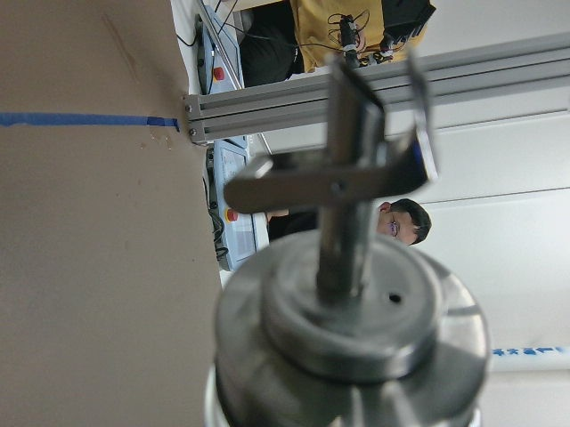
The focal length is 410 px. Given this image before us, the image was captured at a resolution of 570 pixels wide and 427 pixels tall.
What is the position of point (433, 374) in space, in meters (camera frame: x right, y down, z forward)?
(0.044, 0.049, 0.123)

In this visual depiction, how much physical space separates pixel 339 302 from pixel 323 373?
2.3cm

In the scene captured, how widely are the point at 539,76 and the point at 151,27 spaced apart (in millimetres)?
478

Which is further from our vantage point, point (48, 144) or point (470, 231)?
point (470, 231)

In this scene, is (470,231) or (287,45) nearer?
(287,45)

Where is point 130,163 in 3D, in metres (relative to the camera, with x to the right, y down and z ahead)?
(-0.166, -0.052, 0.440)

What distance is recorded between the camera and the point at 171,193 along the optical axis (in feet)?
1.71

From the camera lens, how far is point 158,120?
1.665 ft

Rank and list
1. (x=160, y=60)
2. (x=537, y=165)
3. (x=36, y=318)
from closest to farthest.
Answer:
(x=36, y=318) < (x=160, y=60) < (x=537, y=165)

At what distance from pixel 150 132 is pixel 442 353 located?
0.44m

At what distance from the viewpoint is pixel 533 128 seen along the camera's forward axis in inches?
90.75

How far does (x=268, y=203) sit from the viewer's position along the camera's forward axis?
0.451 ft

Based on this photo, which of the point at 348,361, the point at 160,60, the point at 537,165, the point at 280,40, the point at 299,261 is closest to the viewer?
the point at 348,361

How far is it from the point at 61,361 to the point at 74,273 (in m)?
0.07

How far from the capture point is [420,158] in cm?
12.3

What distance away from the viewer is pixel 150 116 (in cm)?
49.0

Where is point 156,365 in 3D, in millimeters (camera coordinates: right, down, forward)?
(-140, 166, 445)

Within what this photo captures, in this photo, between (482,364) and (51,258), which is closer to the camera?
(482,364)

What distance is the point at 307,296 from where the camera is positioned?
138 millimetres

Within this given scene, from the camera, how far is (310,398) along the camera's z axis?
4.69 inches

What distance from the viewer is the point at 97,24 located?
0.41 m

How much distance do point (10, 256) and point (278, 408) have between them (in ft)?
0.82

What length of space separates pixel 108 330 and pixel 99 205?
0.12 m
